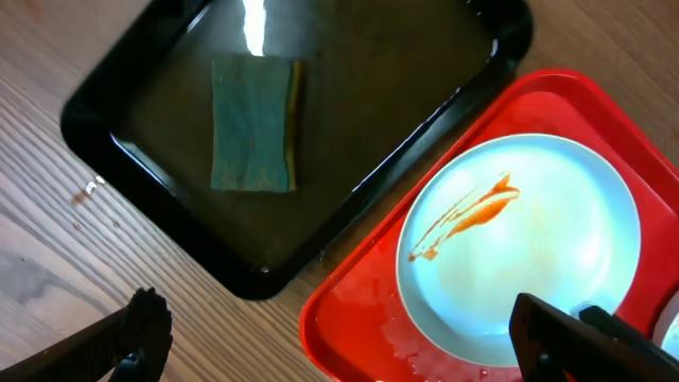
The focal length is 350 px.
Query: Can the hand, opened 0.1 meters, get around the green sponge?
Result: yes
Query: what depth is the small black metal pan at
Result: 0.259 meters
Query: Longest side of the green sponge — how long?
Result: 0.092 meters
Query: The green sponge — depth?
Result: 0.236 meters
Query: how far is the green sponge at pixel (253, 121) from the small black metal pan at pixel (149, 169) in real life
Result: 0.093 meters
